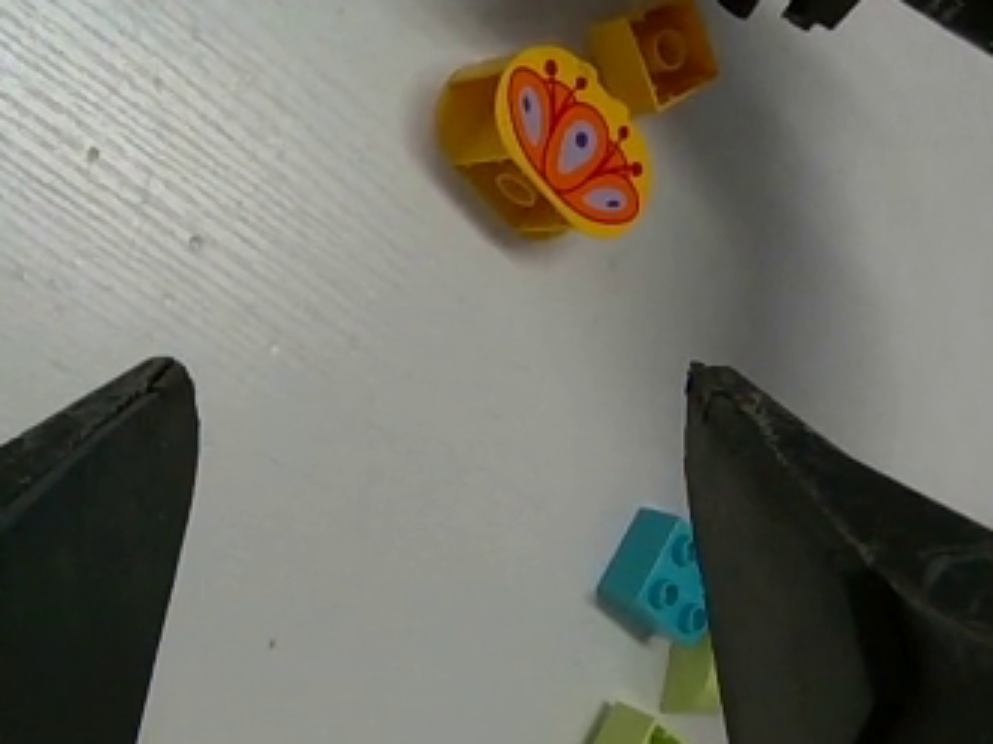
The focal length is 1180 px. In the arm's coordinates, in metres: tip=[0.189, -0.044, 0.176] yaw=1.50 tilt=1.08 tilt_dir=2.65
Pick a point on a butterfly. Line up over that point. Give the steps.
Butterfly: pixel (571, 139)
Spot straight below the gripper: (36, 354)
Gap right in the picture ≈ 0.137 m
Gap up in the picture ≈ 0.061 m
Picture right, in the arm's axes = (cos(yaw), sin(yaw)) = (cos(1.50), sin(1.50)) = (0.071, 0.997)
Picture up, in the arm's axes = (-sin(yaw), cos(yaw)) = (-0.997, 0.071)
Move = gap right · picture right + gap up · picture up = 0.137 · (0.071, 0.997) + 0.061 · (-0.997, 0.071) = (-0.051, 0.141) m
Goal = tip + move = (0.189, -0.044) + (-0.051, 0.141) = (0.138, 0.097) m
Distance to move = √((-0.051)² + 0.141²) = 0.150 m
Lined up before the move (within 0.02 m)? 0.150 ≥ 0.02, so no
